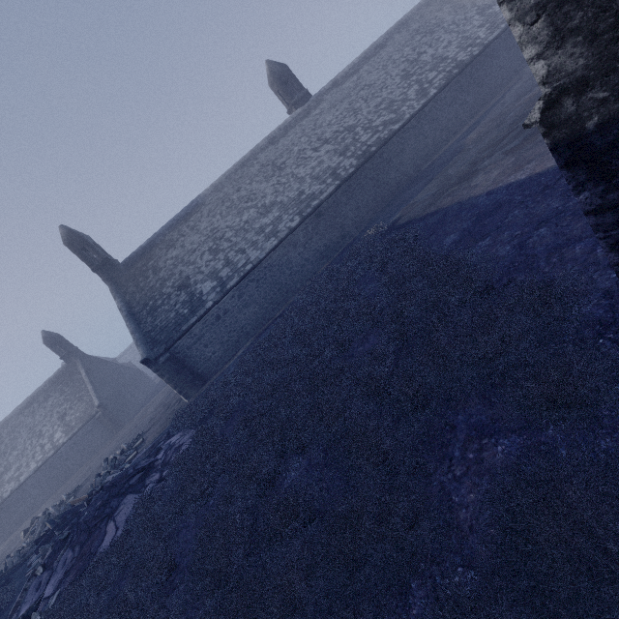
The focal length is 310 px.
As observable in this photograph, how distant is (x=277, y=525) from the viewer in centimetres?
397

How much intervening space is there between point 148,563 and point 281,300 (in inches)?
537

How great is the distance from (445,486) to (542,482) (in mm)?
1041

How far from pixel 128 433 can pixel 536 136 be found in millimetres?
30222

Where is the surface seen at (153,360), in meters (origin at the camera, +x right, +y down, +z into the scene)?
(-8.26, 2.68, 16.36)

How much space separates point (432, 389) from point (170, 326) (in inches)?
633

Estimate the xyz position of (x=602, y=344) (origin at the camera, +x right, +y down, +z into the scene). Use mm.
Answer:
(3024, 365, 3199)

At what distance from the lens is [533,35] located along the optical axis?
2527 millimetres

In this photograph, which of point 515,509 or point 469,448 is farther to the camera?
point 469,448

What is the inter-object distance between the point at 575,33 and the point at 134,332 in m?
19.6

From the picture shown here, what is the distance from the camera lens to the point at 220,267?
18266mm

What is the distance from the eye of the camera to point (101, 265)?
809 inches

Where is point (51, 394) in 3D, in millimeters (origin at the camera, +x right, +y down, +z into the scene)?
(-27847, 9143, 33438)

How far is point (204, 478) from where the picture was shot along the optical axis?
23.5 feet

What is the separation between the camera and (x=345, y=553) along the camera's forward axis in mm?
3105

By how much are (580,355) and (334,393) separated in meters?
3.55

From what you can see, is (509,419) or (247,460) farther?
(247,460)

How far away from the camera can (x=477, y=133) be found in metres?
15.8

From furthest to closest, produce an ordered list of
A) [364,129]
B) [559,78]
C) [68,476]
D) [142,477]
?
[68,476]
[364,129]
[142,477]
[559,78]

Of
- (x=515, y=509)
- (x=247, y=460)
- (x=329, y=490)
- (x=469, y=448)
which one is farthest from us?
(x=247, y=460)

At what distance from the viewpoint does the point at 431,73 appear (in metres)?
20.7

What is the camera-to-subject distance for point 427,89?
20062mm

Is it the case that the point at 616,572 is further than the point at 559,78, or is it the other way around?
the point at 559,78
